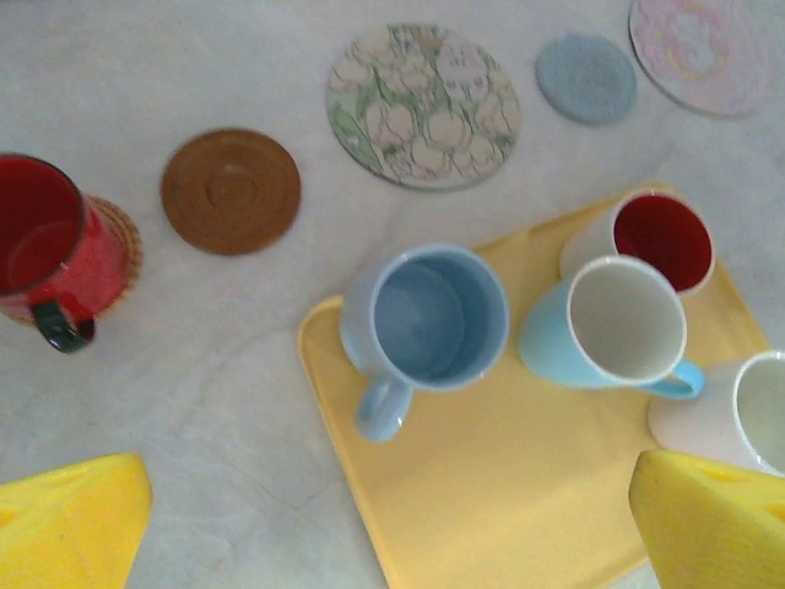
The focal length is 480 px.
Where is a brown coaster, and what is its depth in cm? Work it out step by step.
Pixel: (229, 184)
Opposite edges: (161, 192), (299, 192)
Apparent size = 299 − 161 = 138 px
Real size ≈ 10.7 cm
Distance = focal length × real size / apparent size = 480 × 10.7 / 138 = 37.2 cm
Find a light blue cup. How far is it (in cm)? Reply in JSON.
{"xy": [426, 312], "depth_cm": 38.0}
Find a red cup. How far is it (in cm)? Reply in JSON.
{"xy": [47, 254], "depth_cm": 34.6}
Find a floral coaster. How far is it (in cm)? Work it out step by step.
Pixel: (423, 109)
Opposite edges: (336, 63), (510, 151)
Apparent size = √((510 − 336)² + (151 − 63)²) = 195 px
Real size ≈ 18.0 cm
Distance = focal length × real size / apparent size = 480 × 18.0 / 195 = 44.3 cm
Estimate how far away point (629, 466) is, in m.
0.381
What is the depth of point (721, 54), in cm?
52.4
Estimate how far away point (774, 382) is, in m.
0.330
